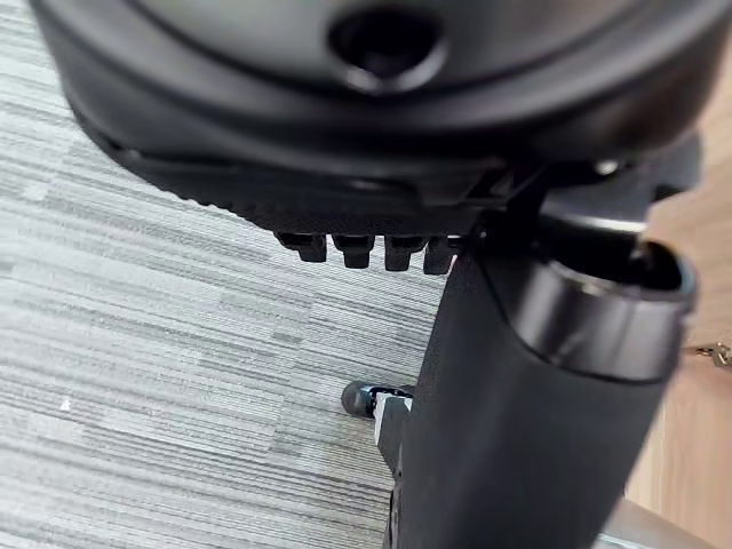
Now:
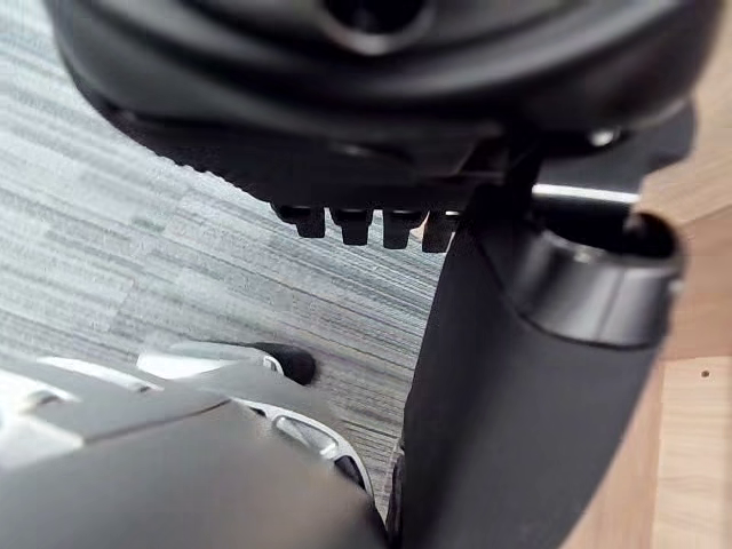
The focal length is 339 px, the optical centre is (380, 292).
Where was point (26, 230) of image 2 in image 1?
[182, 362]
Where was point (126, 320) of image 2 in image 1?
[283, 437]
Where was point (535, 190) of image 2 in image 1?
moved
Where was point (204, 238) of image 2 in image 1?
[337, 342]
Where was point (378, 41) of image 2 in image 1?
moved
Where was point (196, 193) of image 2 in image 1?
[323, 299]
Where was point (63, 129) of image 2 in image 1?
[195, 255]
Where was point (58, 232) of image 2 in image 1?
[211, 359]
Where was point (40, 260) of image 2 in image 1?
[200, 389]
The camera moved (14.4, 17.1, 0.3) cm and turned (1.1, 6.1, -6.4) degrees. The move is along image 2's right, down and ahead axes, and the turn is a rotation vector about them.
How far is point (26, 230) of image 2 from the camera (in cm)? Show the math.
Match in image 1: (182, 362)
Lens distortion: small
Corrected for the turn = (182, 362) rotated by (-1.1, -6.1, 6.4) degrees = (122, 348)
Parallax in y = 348 − 230 = 118 px
Pixels from centre = 348 − 292 = 56 px
Depth = (focal length × move down − pixels from centre × move ahead) / parallax = (339 × 17.1 − 56 × 0.3) / 118 = (5796.9 − 16.8) / 118 = 5780.1 / 118 = 49.0 cm
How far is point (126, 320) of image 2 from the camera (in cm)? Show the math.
Match in image 1: (283, 437)
Lens distortion: small
Corrected for the turn = (283, 437) rotated by (-1.1, -6.1, 6.4) degrees = (225, 436)
Parallax in y = 436 − 320 = 116 px
Pixels from centre = 436 − 292 = 144 px
Depth = (focal length × move down − pixels from centre × move ahead) / parallax = (339 × 17.1 − 144 × 0.3) / 116 = (5796.9 − 43.2) / 116 = 5753.7 / 116 = 49.6 cm
